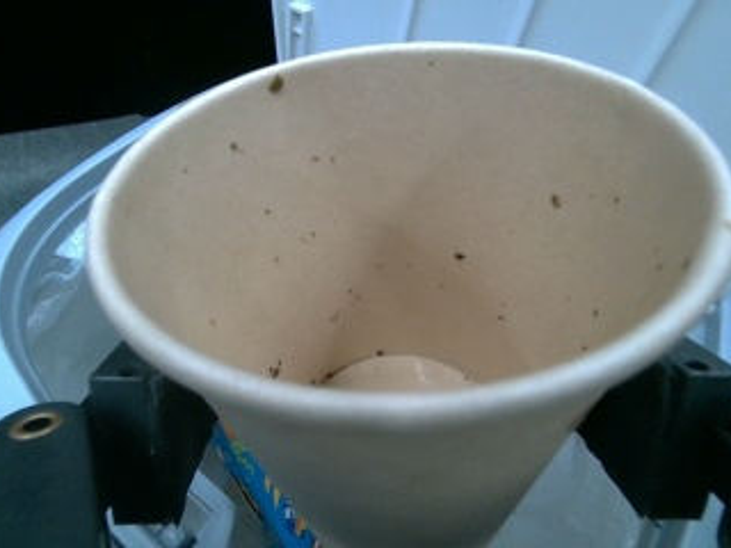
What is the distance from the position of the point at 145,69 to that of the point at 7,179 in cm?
45.8

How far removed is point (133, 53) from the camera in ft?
3.85

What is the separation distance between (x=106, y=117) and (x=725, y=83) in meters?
1.48

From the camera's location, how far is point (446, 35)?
139 mm

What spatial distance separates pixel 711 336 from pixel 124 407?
12.6cm

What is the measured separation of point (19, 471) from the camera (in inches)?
2.13

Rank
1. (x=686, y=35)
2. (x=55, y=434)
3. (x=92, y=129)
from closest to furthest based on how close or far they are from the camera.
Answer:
(x=55, y=434)
(x=686, y=35)
(x=92, y=129)

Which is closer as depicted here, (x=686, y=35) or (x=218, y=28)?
(x=686, y=35)

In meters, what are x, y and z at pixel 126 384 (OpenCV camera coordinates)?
(-0.032, 0.015, 0.065)

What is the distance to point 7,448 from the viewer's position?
57mm

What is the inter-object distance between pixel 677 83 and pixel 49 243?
6.47 inches

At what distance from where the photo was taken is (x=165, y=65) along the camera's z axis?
48.29 inches

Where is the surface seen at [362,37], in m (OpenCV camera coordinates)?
(-0.001, -0.074, 0.154)

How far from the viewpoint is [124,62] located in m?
1.19

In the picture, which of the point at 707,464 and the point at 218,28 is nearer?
the point at 707,464

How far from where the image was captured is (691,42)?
11.0cm

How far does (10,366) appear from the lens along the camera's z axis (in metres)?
0.10

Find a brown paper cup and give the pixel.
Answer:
[407,275]
